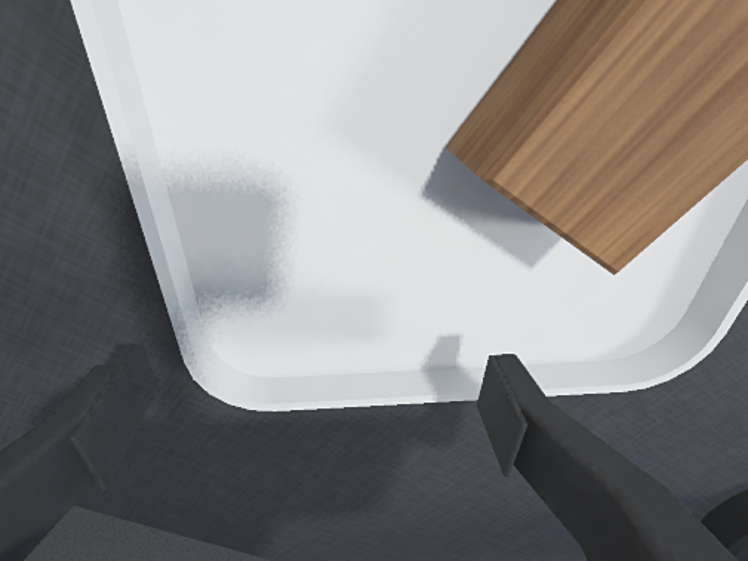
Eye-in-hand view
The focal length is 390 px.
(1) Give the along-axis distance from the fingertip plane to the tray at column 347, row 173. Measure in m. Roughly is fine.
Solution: 0.03m
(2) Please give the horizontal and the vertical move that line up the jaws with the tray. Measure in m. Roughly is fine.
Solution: 0.01m to the right and 0.06m up
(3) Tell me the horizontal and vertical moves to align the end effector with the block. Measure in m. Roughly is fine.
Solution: 0.07m to the right and 0.09m up
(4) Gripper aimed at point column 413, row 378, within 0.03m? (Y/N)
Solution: N
